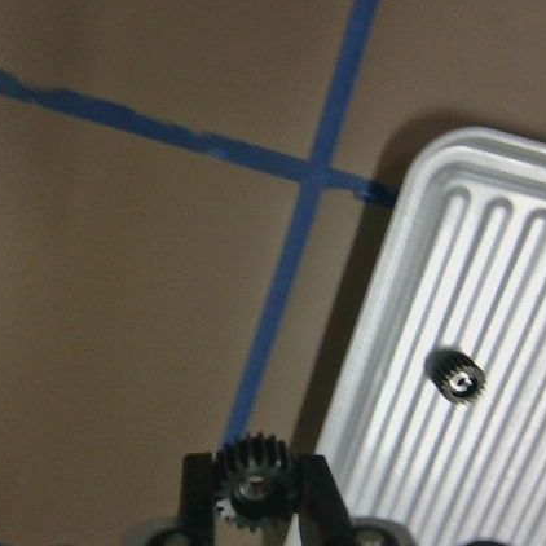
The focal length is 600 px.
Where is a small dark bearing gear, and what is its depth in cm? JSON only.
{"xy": [255, 476], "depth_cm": 14.3}
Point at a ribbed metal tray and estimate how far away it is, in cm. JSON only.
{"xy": [500, 264], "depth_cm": 27.4}
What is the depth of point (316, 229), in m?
0.270
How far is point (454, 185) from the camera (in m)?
0.262
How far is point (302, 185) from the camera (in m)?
0.263
